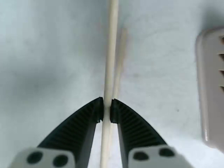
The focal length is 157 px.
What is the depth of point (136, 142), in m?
0.089
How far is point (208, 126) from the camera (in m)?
0.190
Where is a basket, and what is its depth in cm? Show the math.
Location: (211, 88)
Endpoints: (209, 29), (209, 146)
Size in the image = 146 − 29 = 117 px
Physical size ≈ 14.0 cm
Depth = focal length × physical size ÷ size in the image = 157 × 14.0 ÷ 117 = 18.8 cm
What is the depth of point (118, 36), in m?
0.167
